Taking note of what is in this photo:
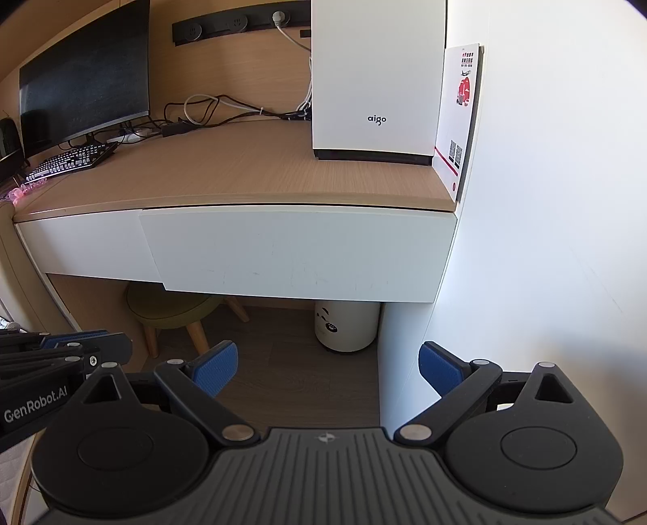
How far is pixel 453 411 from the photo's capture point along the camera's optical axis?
0.063 m

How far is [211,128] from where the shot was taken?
2.516 ft

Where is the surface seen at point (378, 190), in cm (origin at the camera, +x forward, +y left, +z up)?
(38.2, -6.9, 11.7)

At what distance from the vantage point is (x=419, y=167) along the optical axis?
463mm

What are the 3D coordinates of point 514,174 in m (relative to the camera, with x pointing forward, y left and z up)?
(0.225, -0.173, 0.096)

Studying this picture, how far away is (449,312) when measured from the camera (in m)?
0.412

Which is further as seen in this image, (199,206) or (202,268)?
(202,268)

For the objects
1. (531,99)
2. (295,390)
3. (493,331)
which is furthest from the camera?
(295,390)

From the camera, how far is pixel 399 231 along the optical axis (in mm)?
397

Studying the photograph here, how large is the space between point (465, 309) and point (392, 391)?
0.511m

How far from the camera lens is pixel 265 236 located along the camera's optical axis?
0.417 meters

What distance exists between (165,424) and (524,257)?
0.271m

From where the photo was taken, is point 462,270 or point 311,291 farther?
point 311,291

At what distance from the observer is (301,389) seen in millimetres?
1008

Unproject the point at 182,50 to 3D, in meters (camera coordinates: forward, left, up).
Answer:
(0.655, 0.449, 0.713)

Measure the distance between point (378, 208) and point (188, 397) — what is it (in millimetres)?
350

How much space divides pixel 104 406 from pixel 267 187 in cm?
37.1

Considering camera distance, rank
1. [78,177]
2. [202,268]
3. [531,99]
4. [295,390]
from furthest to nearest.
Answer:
[295,390]
[78,177]
[202,268]
[531,99]

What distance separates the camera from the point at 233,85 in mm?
743

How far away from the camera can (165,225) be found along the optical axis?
0.413 m

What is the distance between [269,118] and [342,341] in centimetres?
79.5

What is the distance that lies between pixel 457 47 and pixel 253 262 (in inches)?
17.48

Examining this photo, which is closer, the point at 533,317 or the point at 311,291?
the point at 533,317
